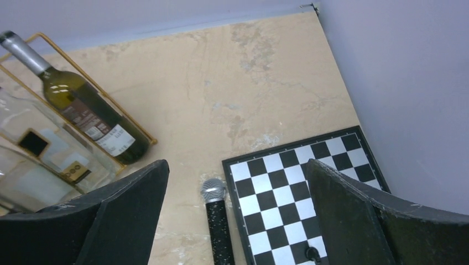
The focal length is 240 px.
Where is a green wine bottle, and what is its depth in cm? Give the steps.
Location: (71, 94)
Opposite edges: (57, 110), (85, 79)
Size in pixels = sqrt((85 - 57)^2 + (110 - 79)^2) = 42 px
Actual size: about 7.2 cm
Distance = focal length * actual size / size in pixels = 240 * 7.2 / 42 = 41.1 cm
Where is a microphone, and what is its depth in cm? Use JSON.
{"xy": [214, 190], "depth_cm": 46.6}
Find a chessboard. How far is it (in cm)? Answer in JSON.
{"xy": [277, 220], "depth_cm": 47.0}
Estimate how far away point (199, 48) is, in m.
0.65
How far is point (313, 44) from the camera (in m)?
0.64
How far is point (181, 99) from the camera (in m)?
0.59
